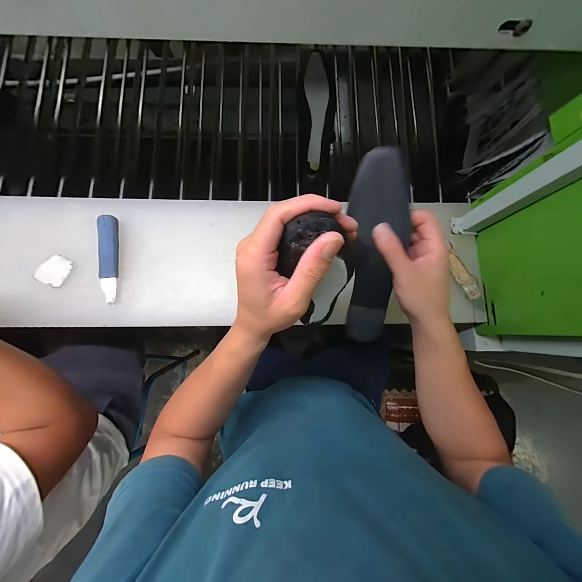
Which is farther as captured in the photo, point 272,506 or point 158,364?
point 158,364

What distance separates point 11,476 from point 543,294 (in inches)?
28.31

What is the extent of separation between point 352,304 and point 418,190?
414 mm

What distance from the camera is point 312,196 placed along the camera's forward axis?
192 millimetres

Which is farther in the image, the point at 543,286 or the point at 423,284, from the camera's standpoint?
the point at 543,286

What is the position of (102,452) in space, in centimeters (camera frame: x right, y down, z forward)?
(-38.2, 32.7, 49.5)

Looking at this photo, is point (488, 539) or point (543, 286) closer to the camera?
point (488, 539)

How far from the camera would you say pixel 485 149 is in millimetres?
461

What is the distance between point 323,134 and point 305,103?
7.1cm

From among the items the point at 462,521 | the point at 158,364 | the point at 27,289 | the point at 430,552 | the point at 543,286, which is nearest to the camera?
the point at 430,552

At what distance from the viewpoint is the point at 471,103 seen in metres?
0.49

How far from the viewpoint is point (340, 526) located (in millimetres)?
204

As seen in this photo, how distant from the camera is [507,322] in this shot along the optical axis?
414mm

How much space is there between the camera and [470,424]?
1.048 feet

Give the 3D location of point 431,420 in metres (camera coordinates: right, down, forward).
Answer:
(0.207, 0.191, 0.361)

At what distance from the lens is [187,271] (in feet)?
1.50

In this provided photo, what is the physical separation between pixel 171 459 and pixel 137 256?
342 millimetres

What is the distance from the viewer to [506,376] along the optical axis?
4.446ft

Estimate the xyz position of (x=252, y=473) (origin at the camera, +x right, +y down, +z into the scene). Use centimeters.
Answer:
(-4.3, 20.3, 27.1)

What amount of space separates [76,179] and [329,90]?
569 millimetres

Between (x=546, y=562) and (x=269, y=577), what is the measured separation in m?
0.22

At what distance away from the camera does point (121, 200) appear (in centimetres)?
48.3

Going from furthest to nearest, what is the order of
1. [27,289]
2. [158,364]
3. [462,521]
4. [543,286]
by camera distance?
[158,364], [27,289], [543,286], [462,521]
